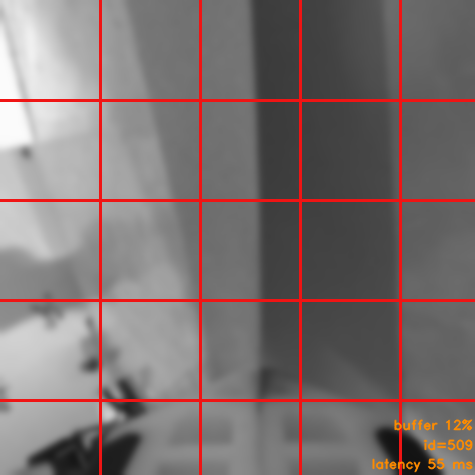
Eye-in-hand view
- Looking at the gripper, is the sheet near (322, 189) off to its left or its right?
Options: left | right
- right
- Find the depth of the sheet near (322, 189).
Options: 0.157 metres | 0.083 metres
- 0.083 metres
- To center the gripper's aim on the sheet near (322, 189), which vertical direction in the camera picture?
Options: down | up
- up
